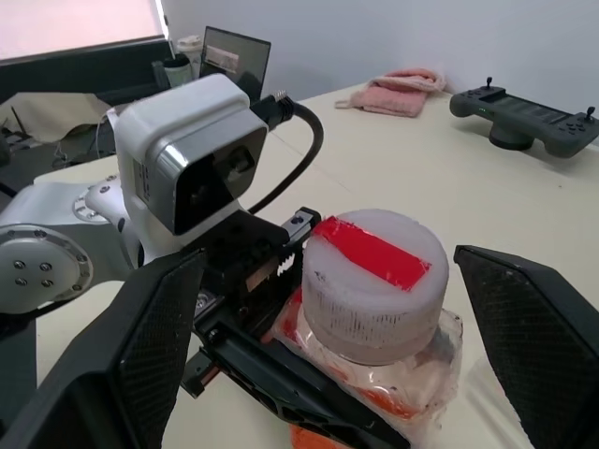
Depth check: which is nearer the camera, the spot at [471, 276] or the spot at [563, 400]?
A. the spot at [471, 276]
B. the spot at [563, 400]
Answer: B.
Give me the direct distance from the spot at [148, 430] to the spot at [471, 276].
A. 11.5 centimetres
B. 8.1 centimetres
C. 5.7 centimetres
D. 4.0 centimetres
Answer: B.
What depth would a depth sensor at the camera report for the spot at [521, 134]?
A. 56.5 centimetres
B. 28.3 centimetres
Answer: A.
which one is more distant the spot at [541, 380] or the spot at [339, 186]
A. the spot at [541, 380]
B. the spot at [339, 186]
Answer: B.
Seen from the camera, which is farther off, the spot at [148, 430] or the spot at [545, 105]?
A. the spot at [148, 430]
B. the spot at [545, 105]
Answer: B.
